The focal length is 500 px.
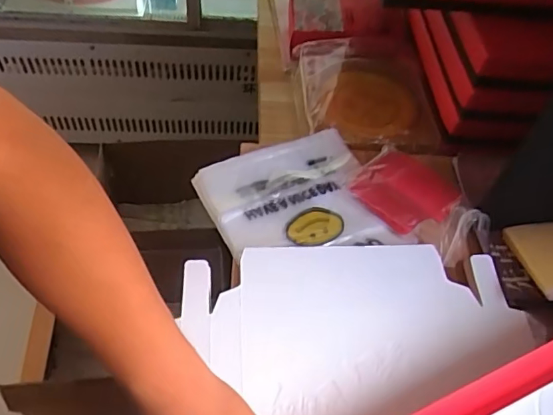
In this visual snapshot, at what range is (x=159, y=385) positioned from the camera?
334 mm

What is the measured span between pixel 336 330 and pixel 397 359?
0.063 m

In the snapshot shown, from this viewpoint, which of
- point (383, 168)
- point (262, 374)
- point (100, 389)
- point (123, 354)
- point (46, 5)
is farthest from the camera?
point (46, 5)

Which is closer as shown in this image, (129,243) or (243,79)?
(129,243)

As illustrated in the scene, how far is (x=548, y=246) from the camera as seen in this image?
1.816 ft

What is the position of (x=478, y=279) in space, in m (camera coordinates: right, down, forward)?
(0.213, 0.076, 0.523)

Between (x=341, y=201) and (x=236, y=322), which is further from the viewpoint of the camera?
(x=341, y=201)

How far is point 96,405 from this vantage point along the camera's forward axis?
3.011 ft

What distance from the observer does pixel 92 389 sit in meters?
0.882

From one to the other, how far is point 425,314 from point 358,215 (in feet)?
0.462

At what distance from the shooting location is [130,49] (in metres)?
1.278

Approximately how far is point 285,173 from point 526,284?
0.978 feet

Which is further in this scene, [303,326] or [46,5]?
[46,5]

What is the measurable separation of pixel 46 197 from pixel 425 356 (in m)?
0.371

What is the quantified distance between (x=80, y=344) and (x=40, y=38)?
76.1cm

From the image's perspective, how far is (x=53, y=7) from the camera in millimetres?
1284

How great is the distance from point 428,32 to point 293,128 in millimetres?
254

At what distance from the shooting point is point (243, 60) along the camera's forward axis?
1.335 metres

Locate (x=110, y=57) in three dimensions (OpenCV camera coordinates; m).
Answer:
(-0.438, -0.395, 1.304)

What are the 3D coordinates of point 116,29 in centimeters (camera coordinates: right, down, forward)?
(-40.1, -44.6, 124.1)

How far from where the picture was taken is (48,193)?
265 mm

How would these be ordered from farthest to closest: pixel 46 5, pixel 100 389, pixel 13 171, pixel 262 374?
pixel 46 5 > pixel 100 389 > pixel 262 374 > pixel 13 171

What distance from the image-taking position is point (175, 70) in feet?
4.446
